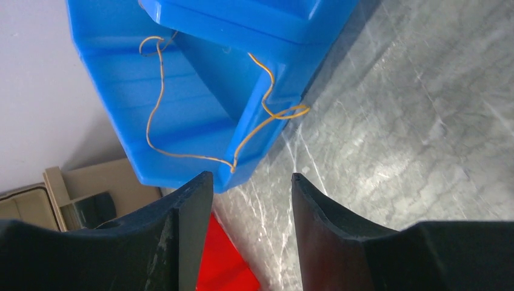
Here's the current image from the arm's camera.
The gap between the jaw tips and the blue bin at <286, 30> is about 7.9 cm.
